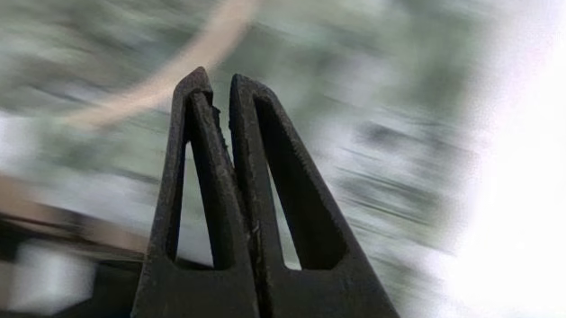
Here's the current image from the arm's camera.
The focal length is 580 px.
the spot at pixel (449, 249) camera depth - 40 cm
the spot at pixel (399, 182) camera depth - 40 cm
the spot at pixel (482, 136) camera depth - 36 cm
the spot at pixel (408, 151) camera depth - 39 cm
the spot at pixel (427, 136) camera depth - 38 cm
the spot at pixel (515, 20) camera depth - 33 cm
